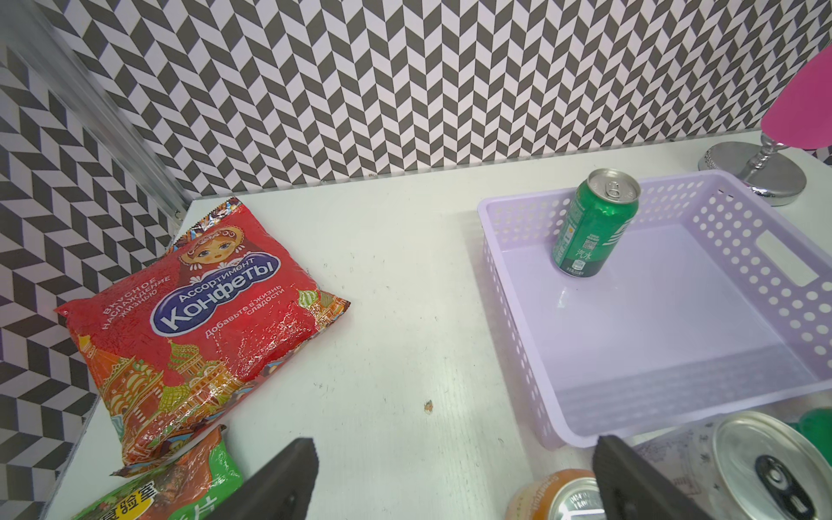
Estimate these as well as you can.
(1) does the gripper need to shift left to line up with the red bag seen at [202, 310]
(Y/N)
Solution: Y
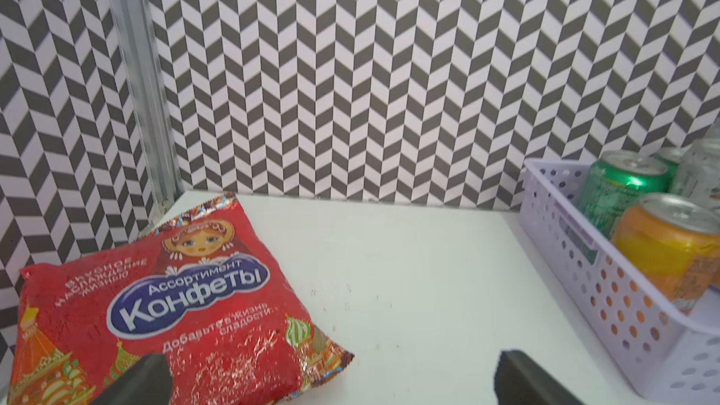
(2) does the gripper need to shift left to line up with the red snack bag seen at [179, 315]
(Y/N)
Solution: Y
